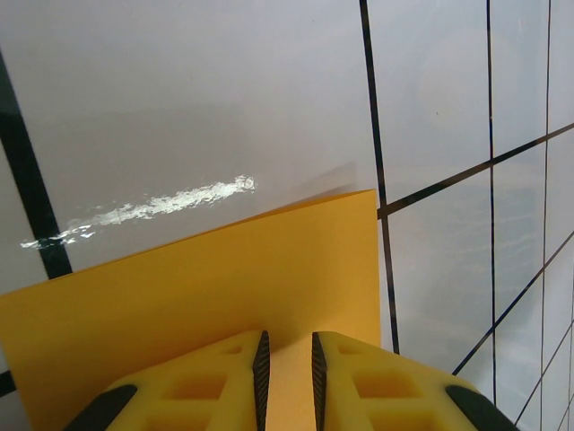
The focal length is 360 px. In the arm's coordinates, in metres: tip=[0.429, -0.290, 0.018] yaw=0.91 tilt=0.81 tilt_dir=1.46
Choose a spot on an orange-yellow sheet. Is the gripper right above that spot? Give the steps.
Orange-yellow sheet: pixel (291, 273)
Where the gripper would land: (277, 340)
Error right in the image ≈ 0.004 m
Error up in the image ≈ 0.019 m
Image right, in the arm's axes = (cos(yaw), sin(yaw)) = (cos(0.91), sin(0.91)) = (0.614, 0.790)
Image up, in the arm's axes = (-sin(yaw), cos(yaw)) = (-0.790, 0.614)
Move = error right × image right + error up × image up = 0.004 × (0.614, 0.790) + 0.019 × (-0.790, 0.614) = (-0.013, 0.015) m
New position = tip + move = (0.429, -0.290) + (-0.013, 0.015) = (0.416, -0.275) m
Length of the move = √((-0.013)² + 0.015²) = 0.01985 m
Lined up (within 0.02 m)? 0.01985 < 0.02, so yes
